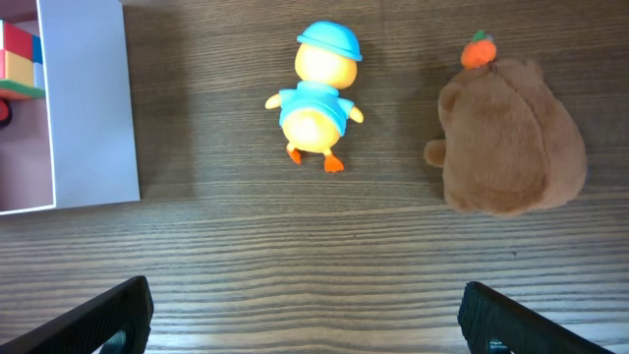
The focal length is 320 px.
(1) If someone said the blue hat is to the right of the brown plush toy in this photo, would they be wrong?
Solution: yes
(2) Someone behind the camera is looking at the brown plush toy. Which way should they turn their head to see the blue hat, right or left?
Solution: left
